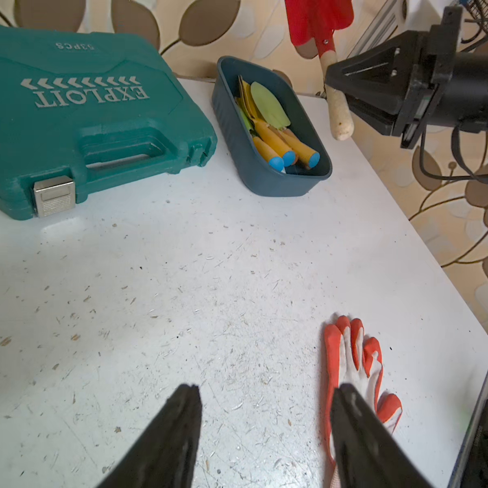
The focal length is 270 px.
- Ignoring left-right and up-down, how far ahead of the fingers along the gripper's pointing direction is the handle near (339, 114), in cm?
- Approx. 23.5 cm.
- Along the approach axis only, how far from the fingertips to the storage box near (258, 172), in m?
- Estimated 0.337 m.
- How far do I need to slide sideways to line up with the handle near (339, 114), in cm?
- About 7.3 cm right, I think.
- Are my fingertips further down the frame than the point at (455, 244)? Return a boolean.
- True.
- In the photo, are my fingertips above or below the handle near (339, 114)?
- In the photo, the fingertips are below the handle near (339, 114).
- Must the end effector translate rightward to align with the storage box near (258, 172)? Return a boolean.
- false
